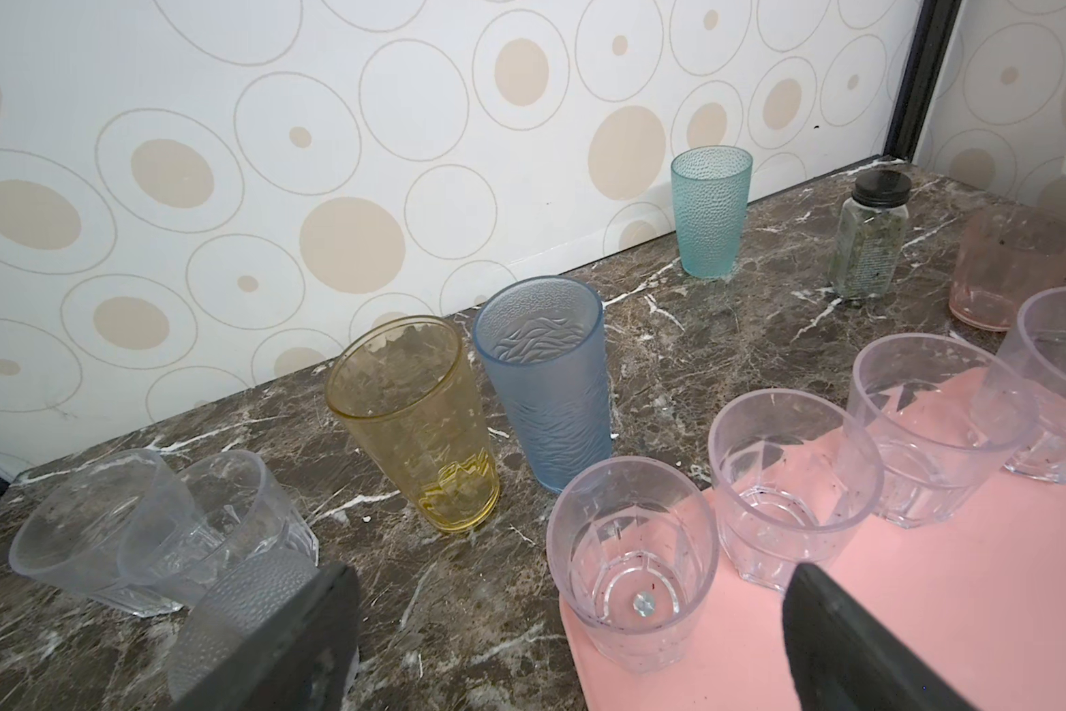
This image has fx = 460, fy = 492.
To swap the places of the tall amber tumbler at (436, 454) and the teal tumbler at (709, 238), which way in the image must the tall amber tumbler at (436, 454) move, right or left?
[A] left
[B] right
[B] right
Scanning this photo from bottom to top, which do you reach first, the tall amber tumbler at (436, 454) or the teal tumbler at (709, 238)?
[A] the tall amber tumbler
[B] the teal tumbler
[A] the tall amber tumbler
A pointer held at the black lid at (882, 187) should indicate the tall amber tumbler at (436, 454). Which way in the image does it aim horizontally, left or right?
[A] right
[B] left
[B] left
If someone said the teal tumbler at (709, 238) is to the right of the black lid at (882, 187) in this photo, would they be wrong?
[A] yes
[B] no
[A] yes
